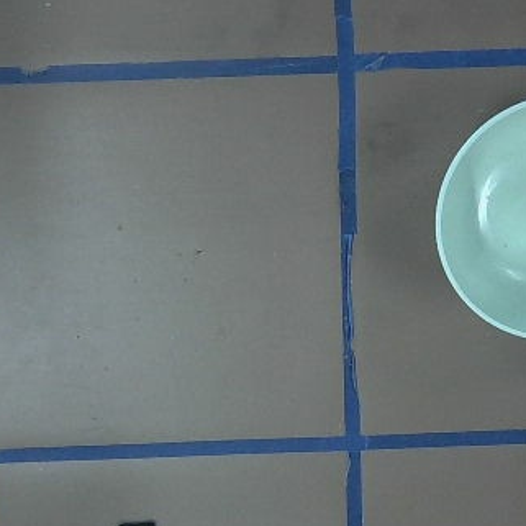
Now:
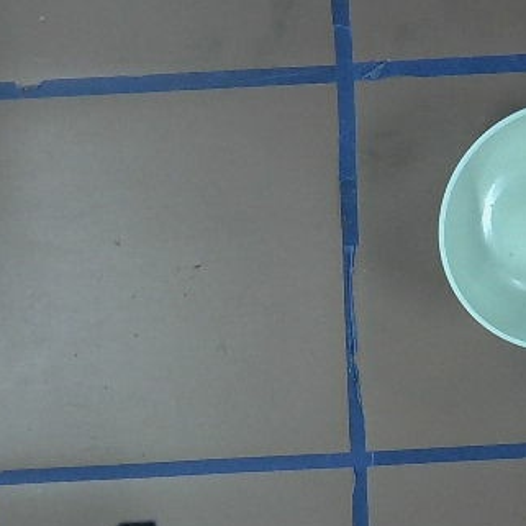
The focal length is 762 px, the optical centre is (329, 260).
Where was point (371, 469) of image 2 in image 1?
[365, 453]
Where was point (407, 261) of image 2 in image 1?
[404, 250]
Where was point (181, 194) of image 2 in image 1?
[183, 180]
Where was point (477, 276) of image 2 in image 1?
[472, 265]
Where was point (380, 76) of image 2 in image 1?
[381, 67]
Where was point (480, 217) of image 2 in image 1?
[477, 207]
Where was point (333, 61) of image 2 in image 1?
[335, 52]
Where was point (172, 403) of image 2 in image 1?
[172, 386]
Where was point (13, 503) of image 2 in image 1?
[14, 481]
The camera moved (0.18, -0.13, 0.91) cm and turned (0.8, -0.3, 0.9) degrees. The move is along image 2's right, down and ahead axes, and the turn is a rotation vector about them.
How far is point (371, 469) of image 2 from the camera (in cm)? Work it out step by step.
Same point in image 1: (365, 453)
Lens distortion: small
Without the rotation = (365, 453) rotated by (-0.8, 0.3, -0.9) degrees = (372, 464)
Disparity in y = 464 - 469 = -5 px, too small to triangulate
Depth: about 48.7 cm
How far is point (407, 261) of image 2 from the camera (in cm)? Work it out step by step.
Same point in image 1: (404, 250)
Lens distortion: small
Without the rotation = (404, 250) rotated by (-0.8, 0.3, -0.9) degrees = (408, 259)
Disparity in y = 259 - 261 = -2 px, too small to triangulate
Depth: about 46.3 cm
